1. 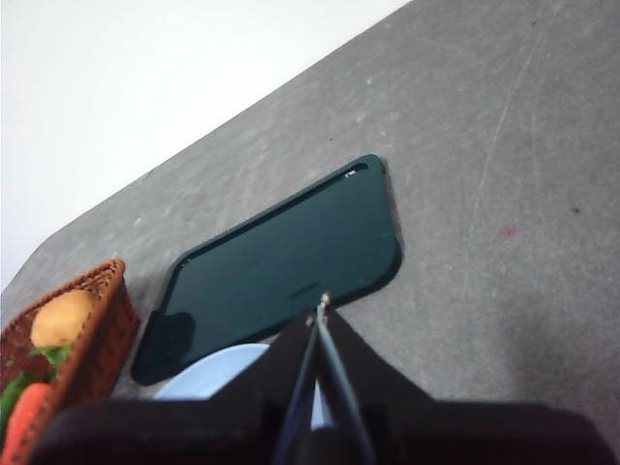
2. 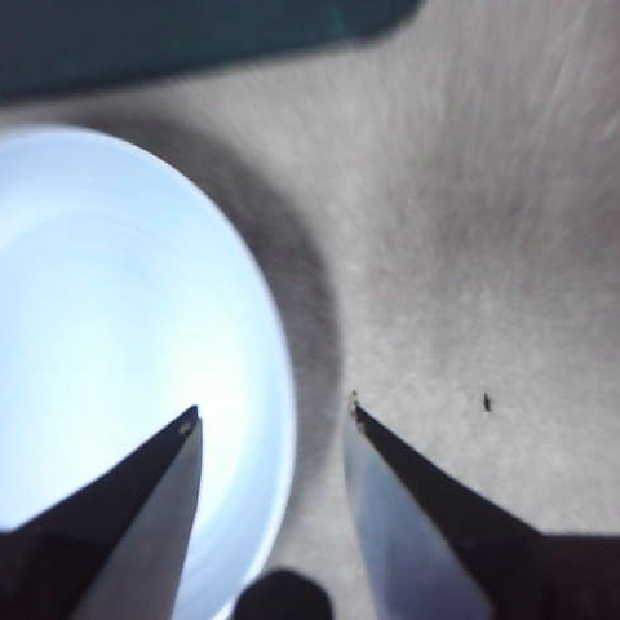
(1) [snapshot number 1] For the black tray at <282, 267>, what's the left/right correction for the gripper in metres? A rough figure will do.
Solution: The sideways correction needed to align the end effector with the black tray at <282, 267> is 0.03 m to the left.
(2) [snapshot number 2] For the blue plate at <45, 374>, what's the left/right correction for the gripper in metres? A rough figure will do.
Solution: Measured sideways from the fingers, the position of the blue plate at <45, 374> is 0.10 m to the left.
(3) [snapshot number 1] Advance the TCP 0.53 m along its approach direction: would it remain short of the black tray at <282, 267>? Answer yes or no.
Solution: No.
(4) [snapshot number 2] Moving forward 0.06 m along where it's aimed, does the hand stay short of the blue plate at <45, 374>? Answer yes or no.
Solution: Yes.
